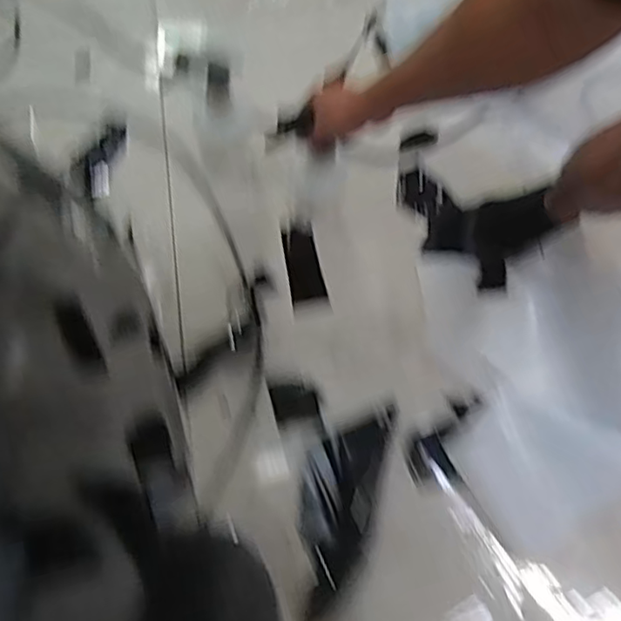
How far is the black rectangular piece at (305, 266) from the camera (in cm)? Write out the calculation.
Opposite edges: (295, 225), (310, 303)
Real size ≈ 12.6 cm
Apparent size = sqrt((310 - 295)^2 + (303 - 225)^2) = 79 px
Focal length ≈ 600 px
Distance from the camera = focal length * real size / apparent size = 600 * 12.6 / 79 = 95.7 cm
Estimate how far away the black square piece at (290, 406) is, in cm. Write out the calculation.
Opposite edges: (271, 404), (319, 404)
Real size ≈ 7.3 cm
Apparent size = 319 - 271 = 48 px
Distance from the camera = focal length * real size / apparent size = 600 * 7.3 / 48 = 91.2 cm
